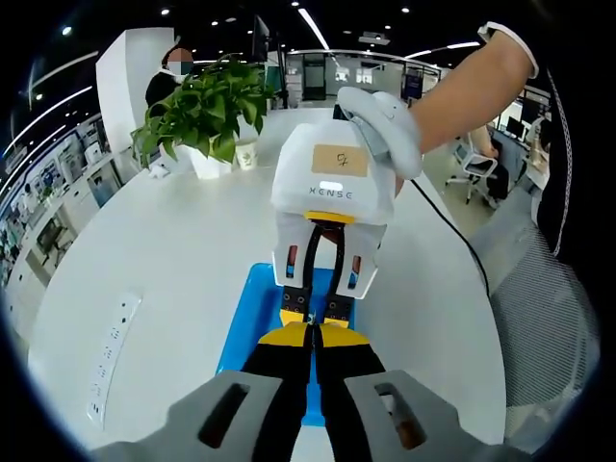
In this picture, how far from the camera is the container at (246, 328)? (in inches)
About 8.0 inches.
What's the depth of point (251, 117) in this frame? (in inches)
The camera is 16.5 inches from point (251, 117).
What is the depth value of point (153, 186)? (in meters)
Around 0.545 meters.
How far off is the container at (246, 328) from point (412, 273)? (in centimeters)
Close to 24.2 centimeters.
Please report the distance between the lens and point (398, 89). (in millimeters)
4222 millimeters, roughly.
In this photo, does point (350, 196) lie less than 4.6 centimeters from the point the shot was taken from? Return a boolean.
false
